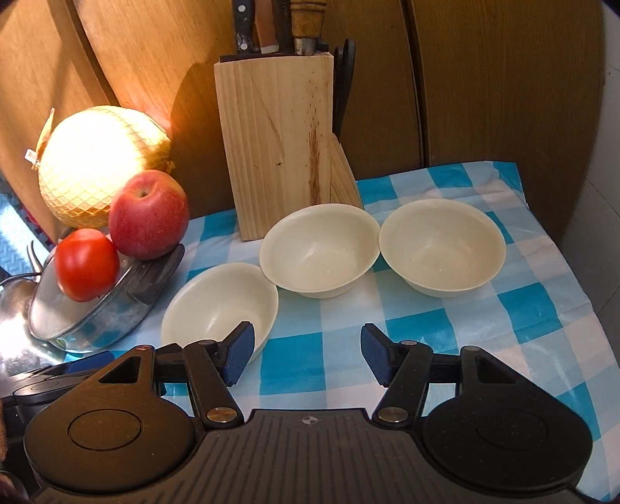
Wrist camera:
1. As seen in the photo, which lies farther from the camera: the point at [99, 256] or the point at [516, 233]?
The point at [516, 233]
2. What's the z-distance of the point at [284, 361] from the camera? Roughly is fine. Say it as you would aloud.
Twenty-four centimetres
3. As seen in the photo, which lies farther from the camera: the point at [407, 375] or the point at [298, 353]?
The point at [298, 353]
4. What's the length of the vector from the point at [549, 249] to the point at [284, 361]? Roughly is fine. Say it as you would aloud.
Thirty centimetres
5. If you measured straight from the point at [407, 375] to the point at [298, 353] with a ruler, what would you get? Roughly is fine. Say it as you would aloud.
Eighteen centimetres
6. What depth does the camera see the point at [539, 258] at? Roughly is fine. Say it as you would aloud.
Twenty-four centimetres
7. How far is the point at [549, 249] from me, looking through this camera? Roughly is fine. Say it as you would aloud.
Twenty-four centimetres
